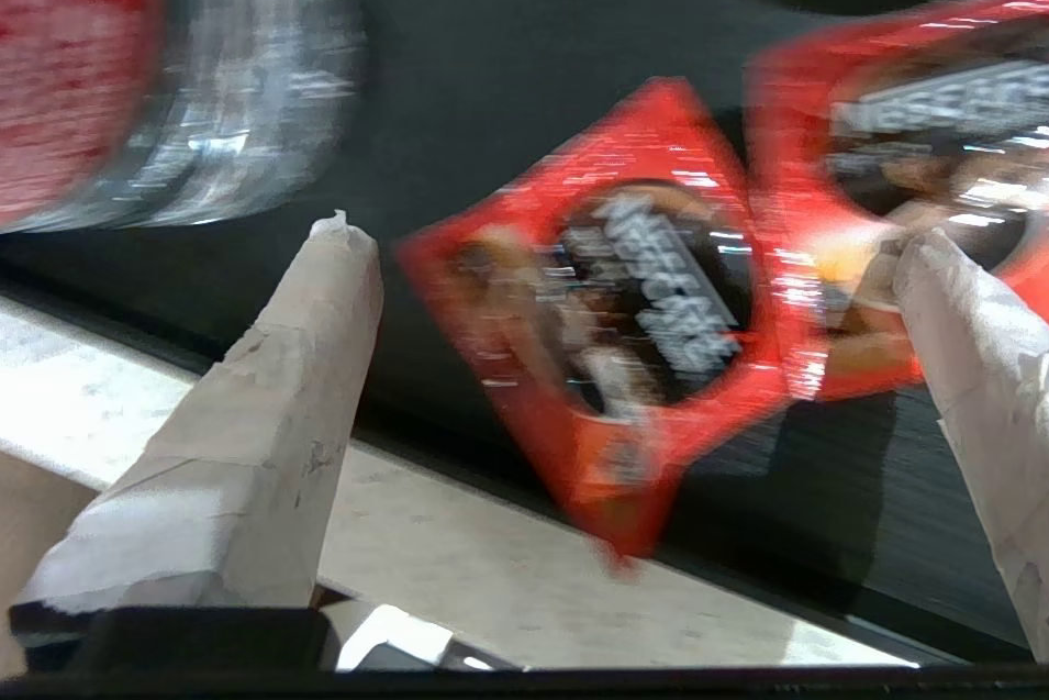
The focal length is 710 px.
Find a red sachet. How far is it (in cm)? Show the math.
Location: (592, 284)
Edges: (537, 164), (719, 443)
Apparent size = √((719 − 537)² + (443 − 164)²) = 333 px
Real size ≈ 6.0 cm
Distance from the camera = focal length × real size ÷ apparent size = 710 × 6.0 ÷ 333 = 12.8 cm
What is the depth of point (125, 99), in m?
0.08
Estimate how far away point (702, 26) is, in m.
0.12
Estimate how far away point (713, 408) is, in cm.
12.8
